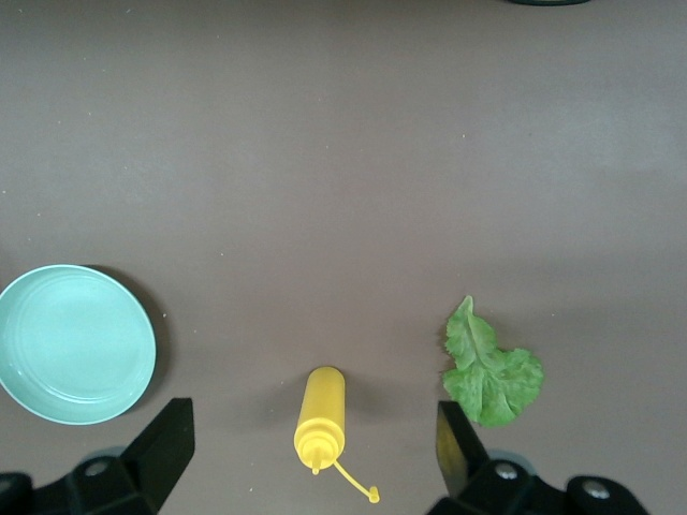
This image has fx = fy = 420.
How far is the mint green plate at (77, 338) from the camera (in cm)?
52.1
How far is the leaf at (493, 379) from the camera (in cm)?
54.1
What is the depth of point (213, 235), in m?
0.496
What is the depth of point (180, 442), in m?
0.139
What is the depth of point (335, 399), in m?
0.439
